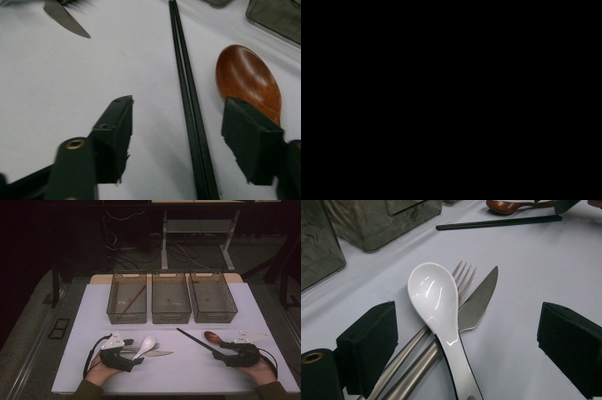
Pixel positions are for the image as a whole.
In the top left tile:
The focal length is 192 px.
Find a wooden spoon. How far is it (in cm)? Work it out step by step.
Position in the image: (247, 76)
Edge pixels: (216, 64), (280, 95)
Span in pixels = √((280 − 216)² + (95 − 64)²) = 71 px
True span ≈ 4.9 cm
Depth = focal length × true span / span in pixels = 192 × 4.9 / 71 = 13.3 cm
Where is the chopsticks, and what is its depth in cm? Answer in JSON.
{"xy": [187, 91], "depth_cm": 15.3}
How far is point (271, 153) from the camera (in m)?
0.07
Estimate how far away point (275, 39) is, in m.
0.18
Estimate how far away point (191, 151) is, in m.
0.13
